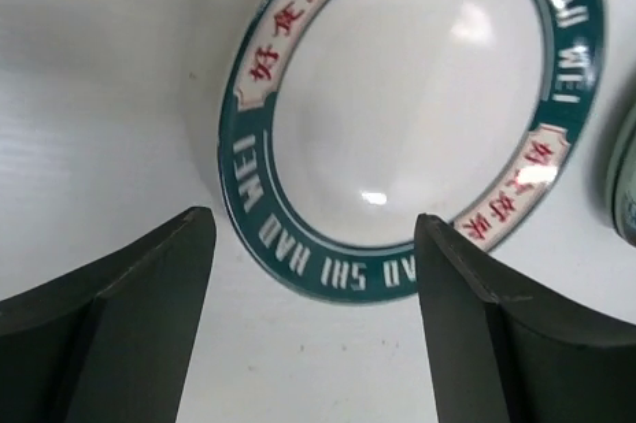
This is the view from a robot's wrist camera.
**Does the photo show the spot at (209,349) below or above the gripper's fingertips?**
below

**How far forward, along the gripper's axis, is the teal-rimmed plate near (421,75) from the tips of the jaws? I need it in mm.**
85 mm

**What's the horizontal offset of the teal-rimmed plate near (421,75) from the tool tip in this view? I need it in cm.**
right 4.2 cm

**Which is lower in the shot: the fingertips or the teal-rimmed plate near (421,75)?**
the fingertips

